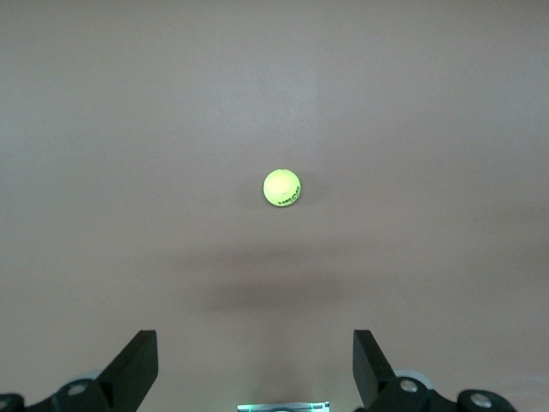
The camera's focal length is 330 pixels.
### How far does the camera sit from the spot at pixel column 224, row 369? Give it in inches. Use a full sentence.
By my estimate, the spot at pixel column 224, row 369 is 26.8 inches from the camera.

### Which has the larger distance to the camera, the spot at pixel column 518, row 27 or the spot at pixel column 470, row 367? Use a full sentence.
As for the spot at pixel column 518, row 27 and the spot at pixel column 470, row 367, the farther away is the spot at pixel column 470, row 367.

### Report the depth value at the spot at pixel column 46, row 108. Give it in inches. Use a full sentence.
The spot at pixel column 46, row 108 is at a depth of 23.9 inches.

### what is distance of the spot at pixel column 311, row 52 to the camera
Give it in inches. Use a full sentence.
The estimated depth of the spot at pixel column 311, row 52 from the camera is 23.5 inches.

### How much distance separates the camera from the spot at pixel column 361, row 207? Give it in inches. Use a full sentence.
By my estimate, the spot at pixel column 361, row 207 is 25.1 inches from the camera.

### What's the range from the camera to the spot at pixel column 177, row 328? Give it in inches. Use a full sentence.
Measured from the camera, the spot at pixel column 177, row 328 is 26.3 inches away.

